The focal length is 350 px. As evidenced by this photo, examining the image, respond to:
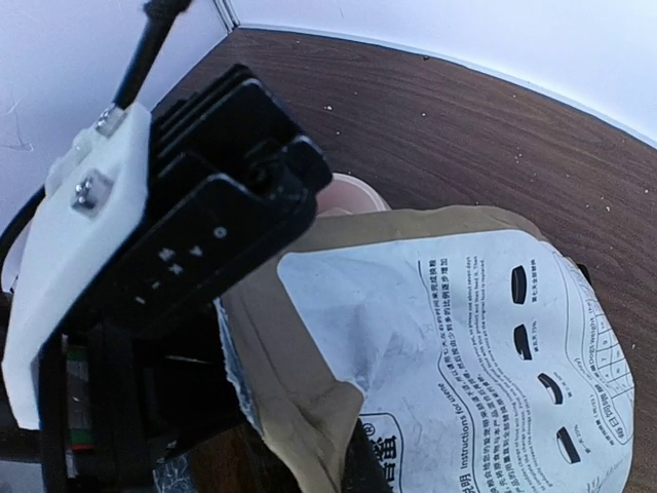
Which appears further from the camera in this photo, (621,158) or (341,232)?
(621,158)

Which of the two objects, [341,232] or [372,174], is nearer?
[341,232]

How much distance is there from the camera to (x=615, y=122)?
1.284 feet

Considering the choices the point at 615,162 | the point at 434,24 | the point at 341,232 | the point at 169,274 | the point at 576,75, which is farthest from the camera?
the point at 434,24

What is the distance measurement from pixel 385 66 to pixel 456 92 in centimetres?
12.7

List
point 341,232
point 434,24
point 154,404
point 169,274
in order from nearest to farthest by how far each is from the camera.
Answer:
1. point 169,274
2. point 154,404
3. point 341,232
4. point 434,24

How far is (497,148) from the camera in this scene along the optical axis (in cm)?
40.9

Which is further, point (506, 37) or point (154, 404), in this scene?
point (506, 37)

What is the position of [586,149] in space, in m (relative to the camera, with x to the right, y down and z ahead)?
(0.351, -0.132, 0.382)

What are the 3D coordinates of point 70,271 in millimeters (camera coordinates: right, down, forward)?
(-39, 4, 41)

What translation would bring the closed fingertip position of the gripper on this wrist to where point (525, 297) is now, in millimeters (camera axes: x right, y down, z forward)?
(98, -27, 69)

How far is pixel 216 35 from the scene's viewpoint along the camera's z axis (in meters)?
0.663

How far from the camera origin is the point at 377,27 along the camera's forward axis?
1.759 feet

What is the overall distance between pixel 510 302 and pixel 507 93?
41.8cm

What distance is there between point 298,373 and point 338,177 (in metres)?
0.303

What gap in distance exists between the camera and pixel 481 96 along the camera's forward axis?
45.0 cm

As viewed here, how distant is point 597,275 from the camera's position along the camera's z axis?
31.6 cm

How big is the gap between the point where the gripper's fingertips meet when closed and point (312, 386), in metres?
0.019

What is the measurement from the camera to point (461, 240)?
145 millimetres

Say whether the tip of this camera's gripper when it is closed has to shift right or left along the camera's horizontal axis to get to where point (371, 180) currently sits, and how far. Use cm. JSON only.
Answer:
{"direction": "right", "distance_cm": 4.4}

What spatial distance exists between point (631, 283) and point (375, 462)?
413 mm

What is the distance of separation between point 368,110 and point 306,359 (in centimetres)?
44.6

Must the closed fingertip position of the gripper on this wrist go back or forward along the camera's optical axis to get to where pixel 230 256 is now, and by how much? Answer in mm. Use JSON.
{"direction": "back", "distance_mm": 38}

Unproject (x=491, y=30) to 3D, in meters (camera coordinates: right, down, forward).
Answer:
(0.240, -0.326, 0.424)

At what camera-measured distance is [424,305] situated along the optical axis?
14.5 centimetres

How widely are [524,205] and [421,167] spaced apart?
135 millimetres

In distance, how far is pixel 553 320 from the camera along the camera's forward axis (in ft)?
0.534
